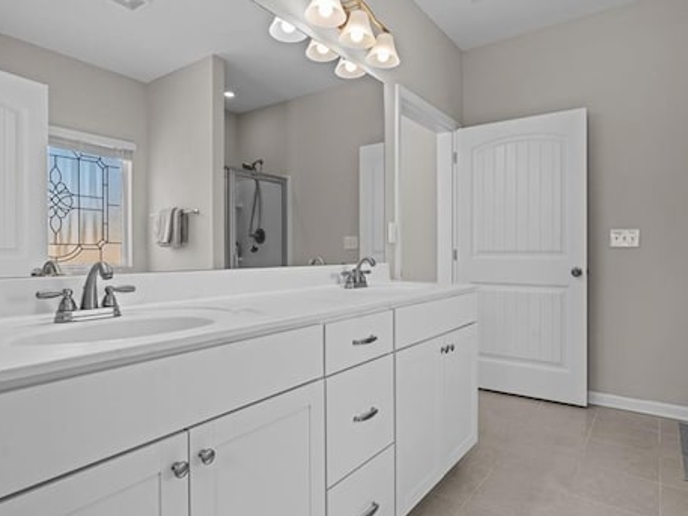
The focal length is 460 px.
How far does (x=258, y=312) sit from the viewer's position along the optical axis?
123cm

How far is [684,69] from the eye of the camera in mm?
2653

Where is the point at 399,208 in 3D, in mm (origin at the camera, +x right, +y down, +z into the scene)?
(324, -288, 2620)

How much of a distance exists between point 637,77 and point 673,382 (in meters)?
1.89

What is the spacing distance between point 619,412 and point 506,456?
110 centimetres

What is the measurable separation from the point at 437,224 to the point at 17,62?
2.81 meters

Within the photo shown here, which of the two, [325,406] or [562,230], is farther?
[562,230]

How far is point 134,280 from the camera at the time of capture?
1357 mm

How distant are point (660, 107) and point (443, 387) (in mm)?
2294

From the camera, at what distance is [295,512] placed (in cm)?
112

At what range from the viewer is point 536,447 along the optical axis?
231 cm

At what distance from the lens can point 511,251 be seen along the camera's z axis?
122 inches

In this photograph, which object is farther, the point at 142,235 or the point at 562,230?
the point at 562,230

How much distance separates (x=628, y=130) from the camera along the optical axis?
283 cm

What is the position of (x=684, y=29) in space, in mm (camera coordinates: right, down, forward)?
(2031, -1366, 2658)

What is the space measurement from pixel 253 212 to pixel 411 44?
168 centimetres

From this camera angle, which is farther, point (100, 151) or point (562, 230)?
point (562, 230)

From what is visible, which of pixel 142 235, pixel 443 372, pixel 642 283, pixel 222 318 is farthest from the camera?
pixel 642 283

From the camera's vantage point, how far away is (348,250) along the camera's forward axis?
7.45 ft

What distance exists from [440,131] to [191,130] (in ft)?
7.46

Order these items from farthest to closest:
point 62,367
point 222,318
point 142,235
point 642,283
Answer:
point 642,283
point 142,235
point 222,318
point 62,367

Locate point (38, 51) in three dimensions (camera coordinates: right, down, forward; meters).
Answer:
(-0.79, -0.53, 1.18)

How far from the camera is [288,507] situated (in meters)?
1.10
